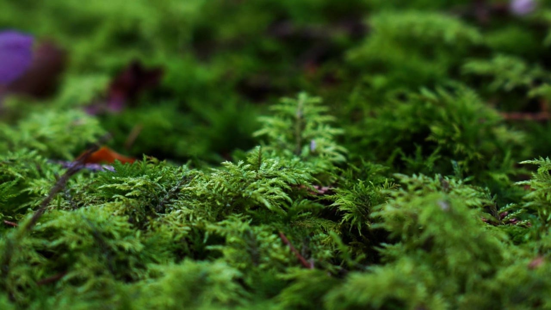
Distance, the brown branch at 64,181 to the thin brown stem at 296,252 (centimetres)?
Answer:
6.5
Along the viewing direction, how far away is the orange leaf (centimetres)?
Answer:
18.4
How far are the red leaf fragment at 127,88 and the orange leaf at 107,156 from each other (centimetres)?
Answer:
6.4
